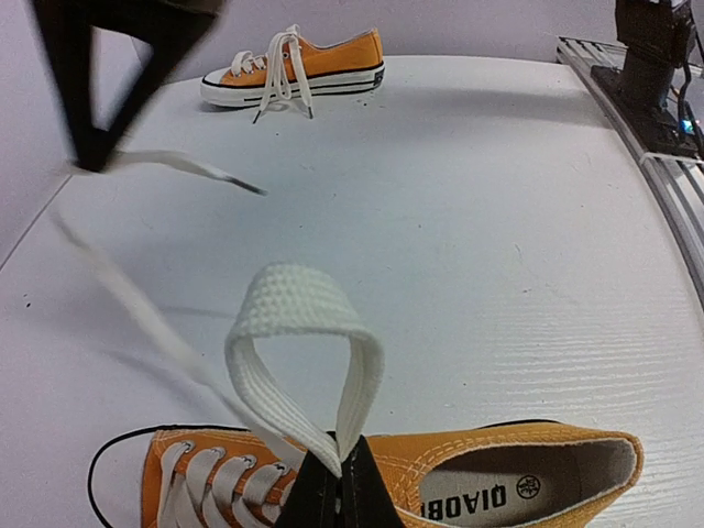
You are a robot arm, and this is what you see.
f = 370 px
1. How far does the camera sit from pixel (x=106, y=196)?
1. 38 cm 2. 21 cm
1
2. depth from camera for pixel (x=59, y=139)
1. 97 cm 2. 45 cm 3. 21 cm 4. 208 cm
2
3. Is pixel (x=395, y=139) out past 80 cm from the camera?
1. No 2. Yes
1
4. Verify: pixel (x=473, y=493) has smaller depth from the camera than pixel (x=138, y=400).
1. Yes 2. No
1
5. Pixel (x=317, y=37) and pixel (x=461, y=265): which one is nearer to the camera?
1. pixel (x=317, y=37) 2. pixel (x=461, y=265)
2
